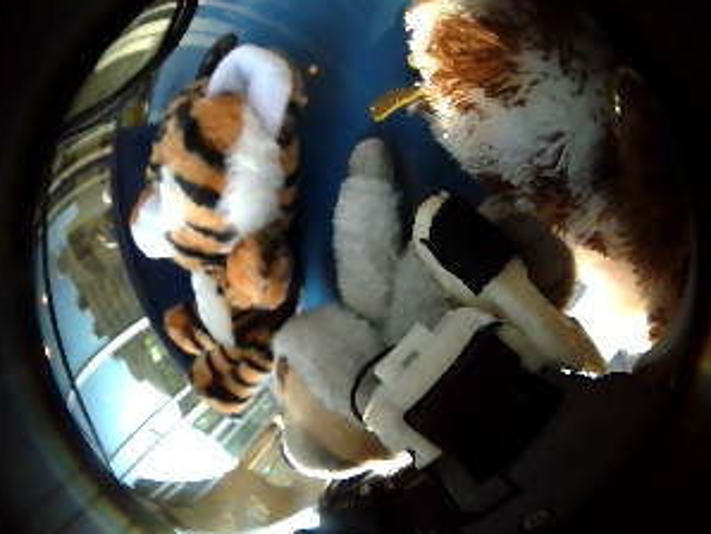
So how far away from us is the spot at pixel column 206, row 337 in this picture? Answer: 9.6 centimeters
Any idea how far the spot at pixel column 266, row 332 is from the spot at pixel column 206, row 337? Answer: 5.8 centimeters
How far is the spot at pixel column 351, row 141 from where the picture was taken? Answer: 6.7 centimeters
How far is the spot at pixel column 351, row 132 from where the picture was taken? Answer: 6.5 centimeters
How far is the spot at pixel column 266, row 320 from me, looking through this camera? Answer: 8.3 centimeters
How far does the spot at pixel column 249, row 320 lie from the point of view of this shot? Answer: 7.8 centimeters
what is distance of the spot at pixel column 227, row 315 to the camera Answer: 7.4 centimeters
